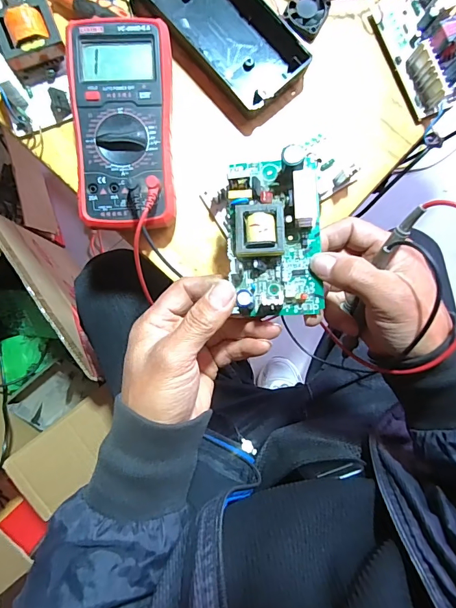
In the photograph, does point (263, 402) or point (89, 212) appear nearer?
point (89, 212)

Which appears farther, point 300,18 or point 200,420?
point 300,18

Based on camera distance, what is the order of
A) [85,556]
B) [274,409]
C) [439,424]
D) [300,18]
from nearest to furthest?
[85,556], [439,424], [300,18], [274,409]

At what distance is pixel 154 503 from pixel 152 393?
0.270 ft

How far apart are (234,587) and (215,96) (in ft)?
1.363

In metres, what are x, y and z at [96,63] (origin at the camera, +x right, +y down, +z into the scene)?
(-0.118, -0.215, 0.341)

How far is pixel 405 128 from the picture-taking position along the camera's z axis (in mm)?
397

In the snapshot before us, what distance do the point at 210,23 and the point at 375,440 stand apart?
0.453 metres

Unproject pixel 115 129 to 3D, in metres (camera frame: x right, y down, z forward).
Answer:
(-0.101, -0.156, 0.343)

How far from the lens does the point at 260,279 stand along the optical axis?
300 millimetres

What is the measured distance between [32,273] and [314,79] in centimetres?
46.2

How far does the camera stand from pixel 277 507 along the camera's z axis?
30.8cm

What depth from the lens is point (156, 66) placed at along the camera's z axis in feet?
1.117

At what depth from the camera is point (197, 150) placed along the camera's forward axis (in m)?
0.387

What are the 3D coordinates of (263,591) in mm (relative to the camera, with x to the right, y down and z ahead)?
(23, 187, 260)

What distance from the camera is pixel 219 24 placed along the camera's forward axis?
1.274 feet

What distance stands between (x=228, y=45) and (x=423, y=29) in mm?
201

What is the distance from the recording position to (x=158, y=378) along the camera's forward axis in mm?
258

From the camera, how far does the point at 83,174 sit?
34.7 centimetres

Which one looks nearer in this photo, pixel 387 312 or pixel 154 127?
pixel 387 312

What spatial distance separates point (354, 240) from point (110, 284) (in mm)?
287

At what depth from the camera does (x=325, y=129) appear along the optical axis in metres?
0.393

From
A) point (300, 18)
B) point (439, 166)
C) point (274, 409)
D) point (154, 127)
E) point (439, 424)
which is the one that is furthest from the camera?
point (439, 166)
